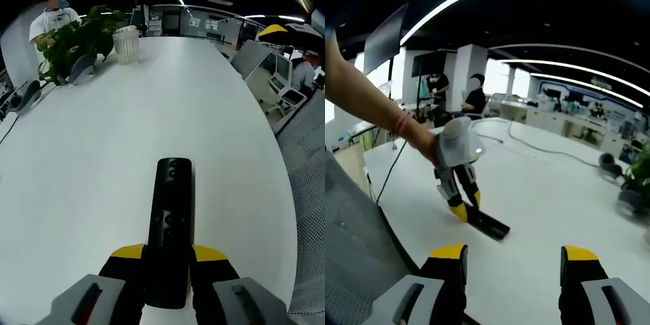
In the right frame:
(1) Give me the difference in range between point (493, 113) and point (535, 204), the first being farther. Answer in a sentence.
Solution: It's 6.7 feet deeper.
(2) I need the actual distance from point (473, 296) to point (616, 116), not the on-screen one. Tell me briefly.
Solution: Just about 16.5 feet.
(3) Compared with point (616, 116), is point (442, 92) farther from the camera? Answer yes or no.
Solution: no
